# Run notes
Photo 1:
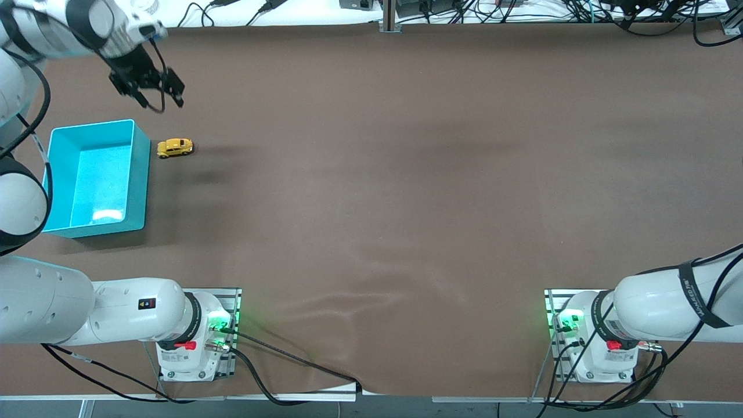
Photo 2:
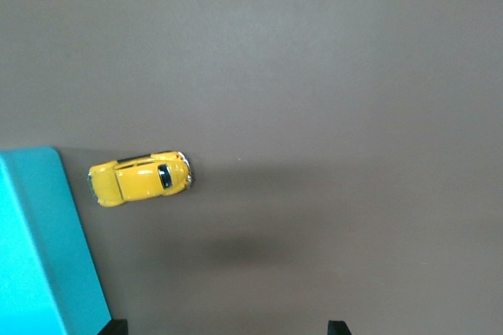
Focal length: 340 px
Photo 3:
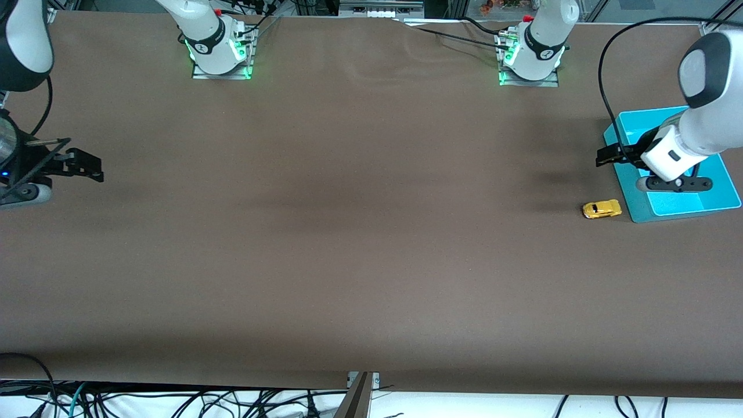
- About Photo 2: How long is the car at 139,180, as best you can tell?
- 10.8cm.
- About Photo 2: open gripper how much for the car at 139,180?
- 4.5cm.
